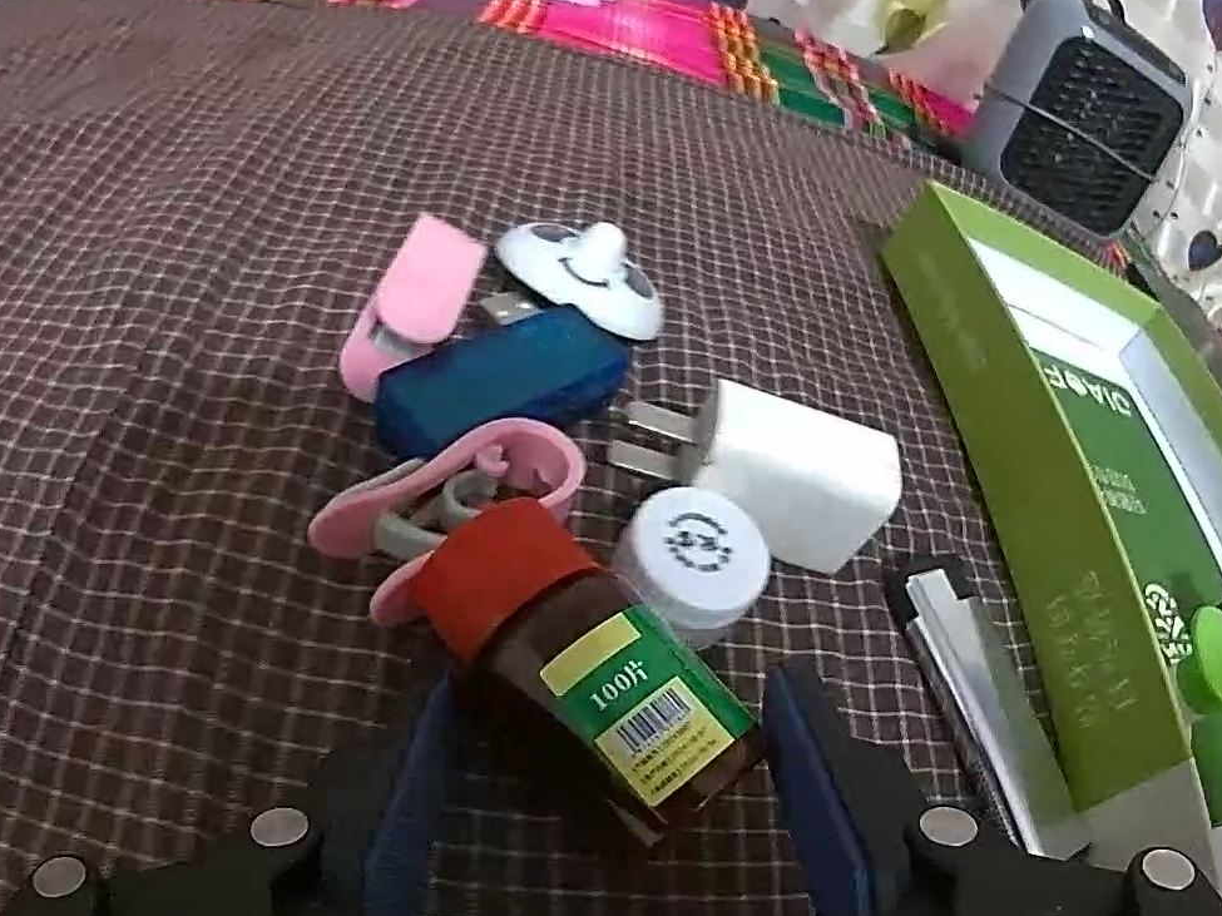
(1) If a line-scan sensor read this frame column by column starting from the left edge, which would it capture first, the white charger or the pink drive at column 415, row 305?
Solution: The pink drive
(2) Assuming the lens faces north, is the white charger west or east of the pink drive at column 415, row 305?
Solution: East
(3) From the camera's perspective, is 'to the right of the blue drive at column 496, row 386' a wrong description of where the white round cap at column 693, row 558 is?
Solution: No
